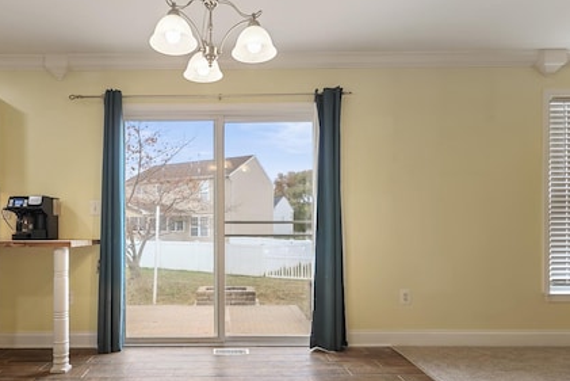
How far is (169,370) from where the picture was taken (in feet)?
9.53

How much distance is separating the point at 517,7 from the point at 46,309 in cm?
424

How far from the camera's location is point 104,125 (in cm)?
349

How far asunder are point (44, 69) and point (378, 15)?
8.99ft

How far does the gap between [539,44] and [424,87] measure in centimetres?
91

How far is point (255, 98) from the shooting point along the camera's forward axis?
148 inches

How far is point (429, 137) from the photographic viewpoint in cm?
393

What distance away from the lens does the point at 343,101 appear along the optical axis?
12.6 feet

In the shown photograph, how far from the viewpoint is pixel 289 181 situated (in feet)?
12.6

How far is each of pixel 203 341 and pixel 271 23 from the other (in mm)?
2606

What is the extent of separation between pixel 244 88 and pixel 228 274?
1618 mm

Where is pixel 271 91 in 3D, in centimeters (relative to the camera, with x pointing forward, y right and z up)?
(378, -14, 84)

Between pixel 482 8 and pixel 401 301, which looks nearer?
pixel 482 8

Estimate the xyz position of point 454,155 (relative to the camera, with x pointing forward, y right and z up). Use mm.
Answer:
(3939, 1426, 288)

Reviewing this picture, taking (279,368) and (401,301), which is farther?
(401,301)

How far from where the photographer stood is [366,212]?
3816 mm

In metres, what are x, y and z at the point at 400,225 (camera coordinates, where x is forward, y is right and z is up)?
(3.85, 0.97, -0.31)

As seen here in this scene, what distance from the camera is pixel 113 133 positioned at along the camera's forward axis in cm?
347

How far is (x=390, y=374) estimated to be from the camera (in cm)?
300

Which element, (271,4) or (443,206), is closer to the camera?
(271,4)

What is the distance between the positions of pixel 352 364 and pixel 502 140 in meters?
2.31
